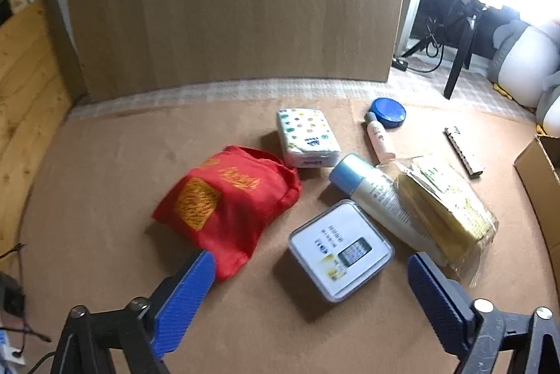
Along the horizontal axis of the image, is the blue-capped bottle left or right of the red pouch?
right
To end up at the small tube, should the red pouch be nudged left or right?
right
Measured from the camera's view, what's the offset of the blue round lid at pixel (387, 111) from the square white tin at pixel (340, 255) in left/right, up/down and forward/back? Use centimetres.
7.9 centimeters to the right; 15.2 centimeters up; 11.8 centimeters forward
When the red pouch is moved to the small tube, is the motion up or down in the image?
up
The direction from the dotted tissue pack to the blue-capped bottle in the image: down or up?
down
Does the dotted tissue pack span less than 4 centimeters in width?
nope
